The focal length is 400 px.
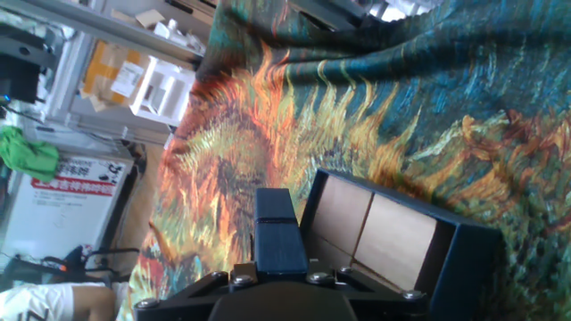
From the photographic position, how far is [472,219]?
0.331 metres

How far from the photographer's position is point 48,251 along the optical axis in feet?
9.732

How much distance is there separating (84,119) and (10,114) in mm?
987

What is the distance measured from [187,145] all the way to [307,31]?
0.356 m

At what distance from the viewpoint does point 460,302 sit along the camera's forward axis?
1.023 feet

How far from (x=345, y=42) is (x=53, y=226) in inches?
121.28

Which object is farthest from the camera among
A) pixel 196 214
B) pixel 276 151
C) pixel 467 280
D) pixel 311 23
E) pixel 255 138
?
pixel 196 214

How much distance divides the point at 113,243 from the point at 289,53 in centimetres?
315.8

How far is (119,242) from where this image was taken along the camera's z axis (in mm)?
3271

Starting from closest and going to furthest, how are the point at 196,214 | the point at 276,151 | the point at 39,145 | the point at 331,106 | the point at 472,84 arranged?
the point at 472,84
the point at 331,106
the point at 276,151
the point at 196,214
the point at 39,145

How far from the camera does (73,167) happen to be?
9.123ft

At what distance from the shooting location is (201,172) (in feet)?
2.270

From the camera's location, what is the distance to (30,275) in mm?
2697

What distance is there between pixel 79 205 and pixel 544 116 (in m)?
3.154

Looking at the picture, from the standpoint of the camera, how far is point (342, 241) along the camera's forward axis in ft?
1.187

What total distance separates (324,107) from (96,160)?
272.9cm

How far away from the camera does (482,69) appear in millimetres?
357

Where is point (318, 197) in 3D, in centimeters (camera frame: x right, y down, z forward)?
(3.0, 3.9, 39.1)

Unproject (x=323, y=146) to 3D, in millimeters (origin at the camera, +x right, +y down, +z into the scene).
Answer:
(42, -13, 488)

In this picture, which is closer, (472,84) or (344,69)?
(472,84)

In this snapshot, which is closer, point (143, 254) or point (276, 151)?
point (276, 151)

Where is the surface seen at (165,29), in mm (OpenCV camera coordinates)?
(-483, -500, 1590)

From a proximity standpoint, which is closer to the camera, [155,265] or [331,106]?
[331,106]
